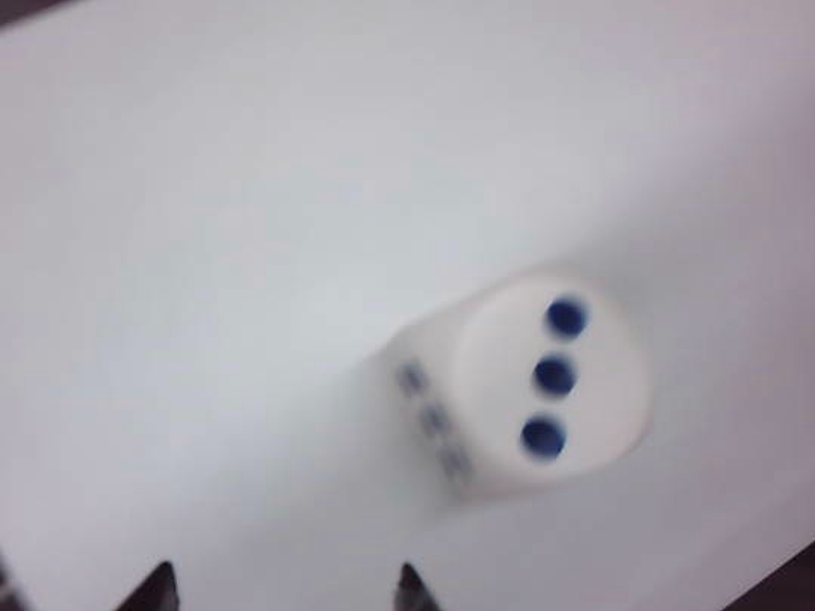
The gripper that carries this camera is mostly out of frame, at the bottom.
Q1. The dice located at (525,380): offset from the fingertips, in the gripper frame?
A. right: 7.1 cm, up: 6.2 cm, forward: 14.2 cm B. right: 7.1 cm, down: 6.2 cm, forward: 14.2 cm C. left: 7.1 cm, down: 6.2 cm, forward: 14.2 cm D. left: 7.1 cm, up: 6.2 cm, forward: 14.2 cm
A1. B

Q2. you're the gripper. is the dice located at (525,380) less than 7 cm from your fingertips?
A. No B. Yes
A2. A

